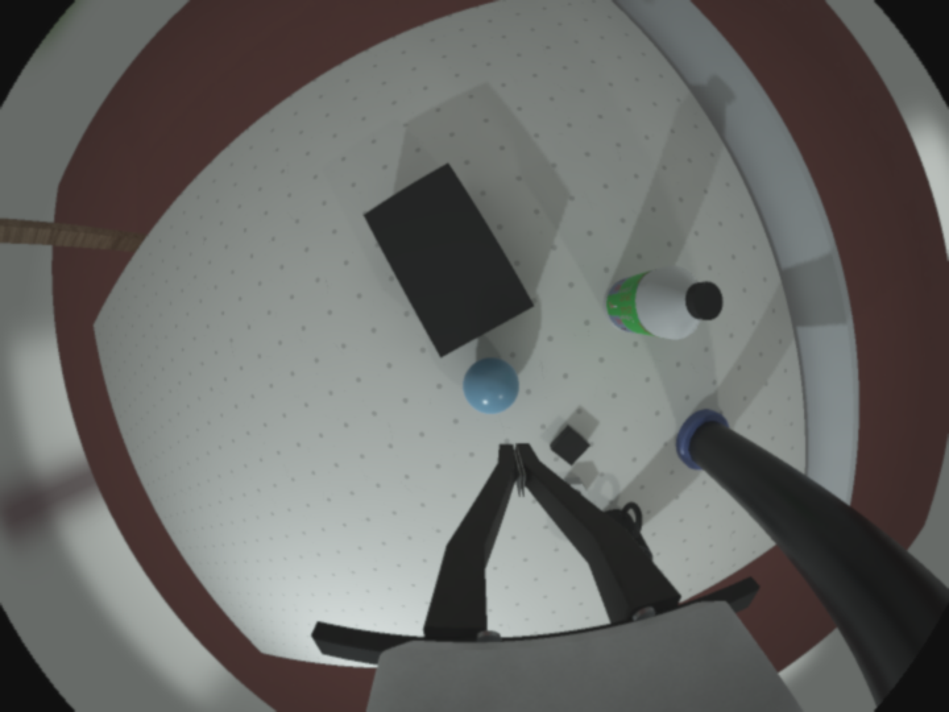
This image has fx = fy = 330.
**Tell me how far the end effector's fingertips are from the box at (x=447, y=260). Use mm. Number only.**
227

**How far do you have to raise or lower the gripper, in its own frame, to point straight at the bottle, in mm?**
up: 80

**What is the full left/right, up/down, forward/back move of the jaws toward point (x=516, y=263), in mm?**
right: 31, then up: 125, then forward: 259

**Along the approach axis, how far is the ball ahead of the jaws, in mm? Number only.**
190

